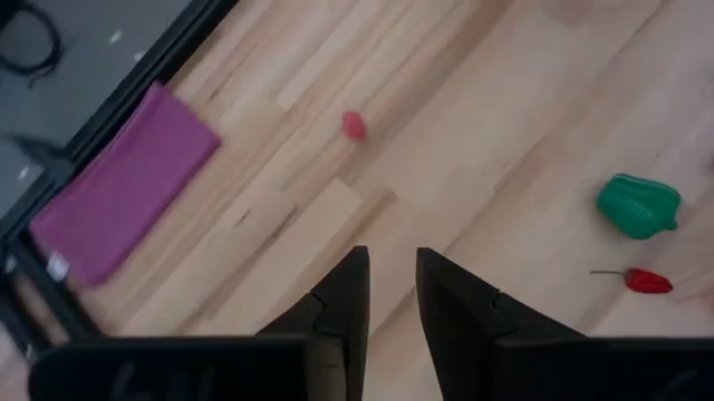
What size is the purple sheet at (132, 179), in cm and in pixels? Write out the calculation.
True size ≈ 22.0 cm
Edges: (63, 257), (191, 113)
Apparent size = √((191 - 63)² + (257 - 113)²) = 193 px
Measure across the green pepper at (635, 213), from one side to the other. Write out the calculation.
True size ≈ 4.9 cm
Edges: (630, 236), (645, 179)
Apparent size = √((645 - 630)² + (236 - 179)²) = 59 px
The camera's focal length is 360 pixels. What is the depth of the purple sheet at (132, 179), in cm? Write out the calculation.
Distance = focal length × true size / apparent size = 360 × 22.0 / 193 = 41.0 cm
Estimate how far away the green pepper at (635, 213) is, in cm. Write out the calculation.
Distance = focal length × true size / apparent size = 360 × 4.9 / 59 = 29.9 cm
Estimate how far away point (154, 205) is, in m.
0.41
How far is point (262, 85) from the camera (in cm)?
41.9
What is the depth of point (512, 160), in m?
0.35
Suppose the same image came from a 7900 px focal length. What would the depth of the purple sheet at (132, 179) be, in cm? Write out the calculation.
Distance = focal length × true size / apparent size = 7900 × 22.0 / 193 = 900.5 cm
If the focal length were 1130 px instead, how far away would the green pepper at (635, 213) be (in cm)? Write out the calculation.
Distance = focal length × true size / apparent size = 1130 × 4.9 / 59 = 93.8 cm
